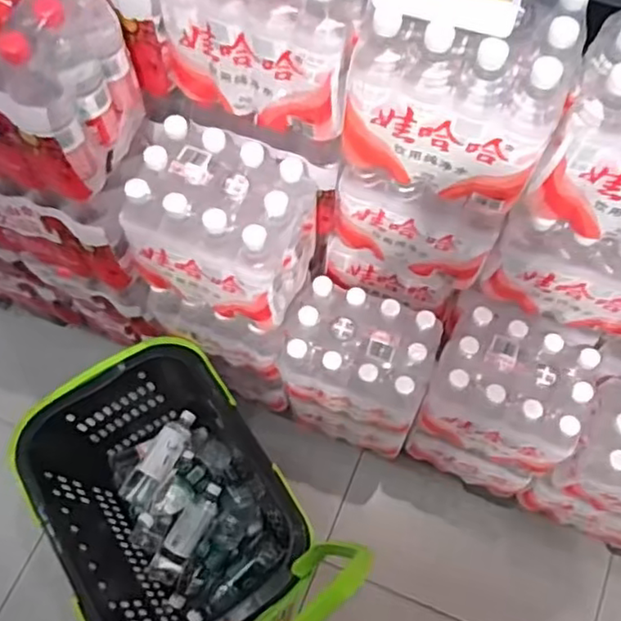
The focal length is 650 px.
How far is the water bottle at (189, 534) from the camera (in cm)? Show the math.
Opposite edges: (218, 485), (158, 579)
Real size ≈ 23.6 cm
Size in the image = sqrt((218 - 158)^2 + (579 - 485)^2) = 112 px
Depth = focal length * real size / size in the image = 650 * 23.6 / 112 = 137.0 cm
